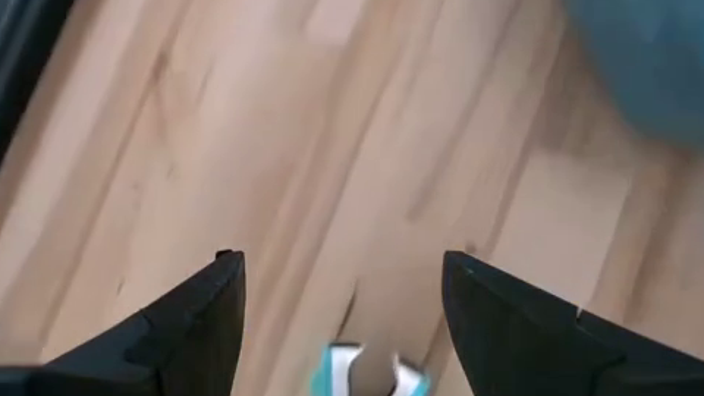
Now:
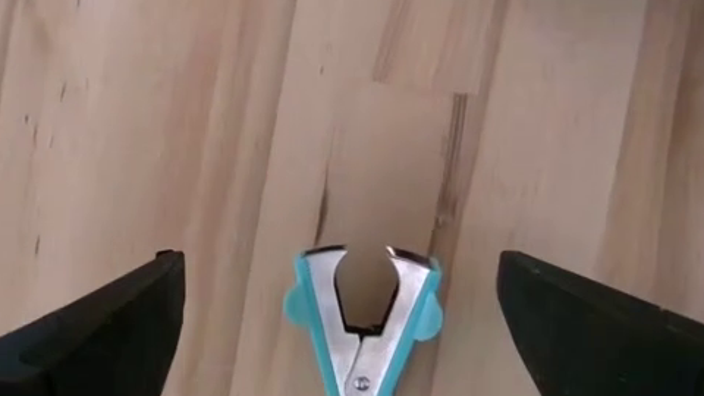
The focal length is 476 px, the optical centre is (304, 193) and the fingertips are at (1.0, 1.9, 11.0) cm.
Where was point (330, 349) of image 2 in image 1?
out of view
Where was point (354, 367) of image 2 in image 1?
out of view
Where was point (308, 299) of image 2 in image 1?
[326, 381]
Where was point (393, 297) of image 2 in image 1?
[391, 392]
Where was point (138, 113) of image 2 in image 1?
[222, 203]
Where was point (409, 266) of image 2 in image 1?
[408, 371]
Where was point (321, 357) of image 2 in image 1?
out of view
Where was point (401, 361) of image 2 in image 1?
out of view
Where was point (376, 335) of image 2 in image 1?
out of view
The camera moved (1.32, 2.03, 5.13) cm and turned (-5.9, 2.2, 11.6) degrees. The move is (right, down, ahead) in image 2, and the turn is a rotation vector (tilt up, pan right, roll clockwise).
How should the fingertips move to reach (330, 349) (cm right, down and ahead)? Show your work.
Match in image 1: out of view, so can't triangulate
Depth ≈ 15.3 cm
Right of the camera = (x - centre x) × depth / focal length = (330 - 304) × 15.3 / 476 = 0.8 cm
Down from the camera = (y - centre y) × depth / focal length = (349 - 193) × 15.3 / 476 = 5.0 cm
From the fingertips = (right, down, depth) - fingertips = (0.8, 5.0, 15.3) - (1.0, 1.9, 11.0) = (-0.2, 3.1, 4.3) cm
Between the fingers? no
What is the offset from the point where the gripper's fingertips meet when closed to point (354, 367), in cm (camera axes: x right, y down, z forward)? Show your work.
Match in image 1: out of view, so can't triangulate
Depth ≈ 15.3 cm
Right of the camera = (x - centre x) × depth / focal length = (354 - 304) × 15.3 / 476 = 1.6 cm
Down from the camera = (y - centre y) × depth / focal length = (367 - 193) × 15.3 / 476 = 5.6 cm
From the fingertips = (right, down, depth) - fingertips = (1.6, 5.6, 15.3) - (1.0, 1.9, 11.0) = (0.6, 3.7, 4.3) cm
Between the fingers? no
